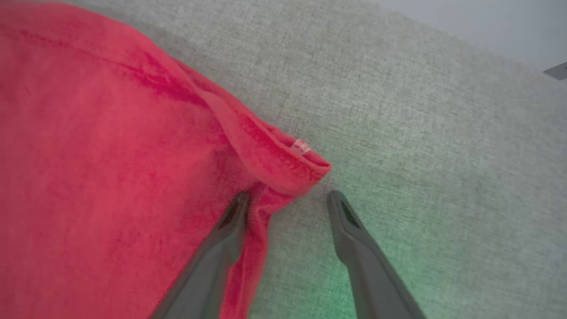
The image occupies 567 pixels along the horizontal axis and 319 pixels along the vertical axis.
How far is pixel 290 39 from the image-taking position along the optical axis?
0.113m

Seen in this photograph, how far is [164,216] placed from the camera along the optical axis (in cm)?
9.6

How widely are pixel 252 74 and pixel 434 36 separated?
104 mm

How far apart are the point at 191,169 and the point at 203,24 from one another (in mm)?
78

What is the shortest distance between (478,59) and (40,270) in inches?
9.63

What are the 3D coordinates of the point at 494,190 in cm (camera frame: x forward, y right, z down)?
(11.2, 11.3, 1.7)

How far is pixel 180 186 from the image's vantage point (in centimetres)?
9.7

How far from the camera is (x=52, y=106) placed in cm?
9.9

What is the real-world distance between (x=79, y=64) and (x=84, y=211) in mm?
71

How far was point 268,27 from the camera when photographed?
0.114 metres

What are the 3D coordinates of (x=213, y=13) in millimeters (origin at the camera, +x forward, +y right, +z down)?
(115, -37, -77)

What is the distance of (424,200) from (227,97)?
0.108 m

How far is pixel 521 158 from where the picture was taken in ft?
0.379

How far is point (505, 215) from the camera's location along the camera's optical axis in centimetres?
11.2

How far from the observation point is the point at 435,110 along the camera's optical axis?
0.373 ft

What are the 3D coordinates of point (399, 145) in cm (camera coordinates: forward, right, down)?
(11.0, 5.9, -0.6)

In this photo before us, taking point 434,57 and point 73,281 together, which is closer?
point 73,281

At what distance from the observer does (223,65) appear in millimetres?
112

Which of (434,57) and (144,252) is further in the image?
(434,57)

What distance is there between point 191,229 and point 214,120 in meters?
0.050
